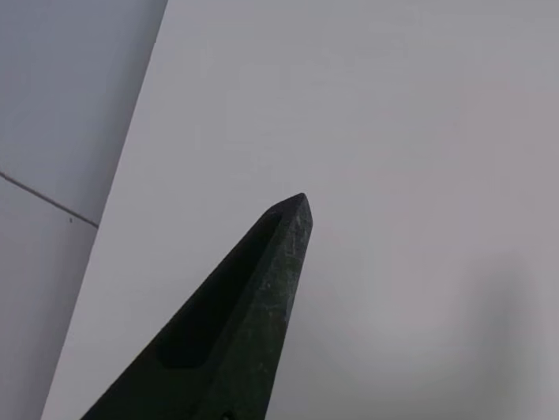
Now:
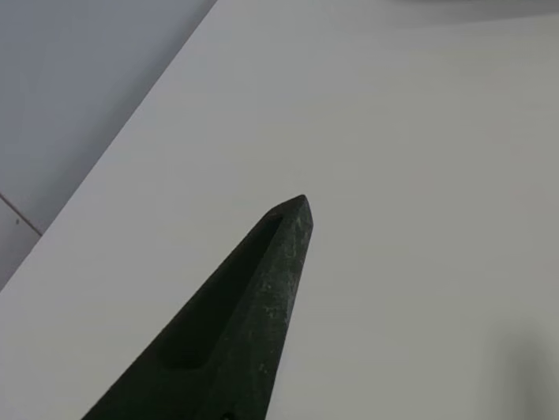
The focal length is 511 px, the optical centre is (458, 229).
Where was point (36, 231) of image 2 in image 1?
[92, 224]
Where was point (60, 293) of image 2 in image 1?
[131, 299]
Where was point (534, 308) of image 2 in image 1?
out of view
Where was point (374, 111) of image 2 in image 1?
[400, 71]
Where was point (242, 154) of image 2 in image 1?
[270, 130]
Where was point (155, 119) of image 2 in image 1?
[171, 81]
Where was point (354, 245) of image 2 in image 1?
[396, 249]
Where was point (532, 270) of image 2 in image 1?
out of view
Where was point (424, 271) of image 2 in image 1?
[466, 281]
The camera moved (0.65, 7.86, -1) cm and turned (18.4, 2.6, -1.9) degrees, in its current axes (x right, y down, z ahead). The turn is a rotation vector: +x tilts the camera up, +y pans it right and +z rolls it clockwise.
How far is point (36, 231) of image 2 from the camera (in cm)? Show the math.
Match in image 1: (92, 224)
Lens distortion: too large to triangulate
Estimated depth ≈ 28.0 cm
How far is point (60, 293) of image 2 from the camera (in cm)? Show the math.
Match in image 1: (131, 299)
Lens distortion: too large to triangulate
Estimated depth ≈ 23.9 cm
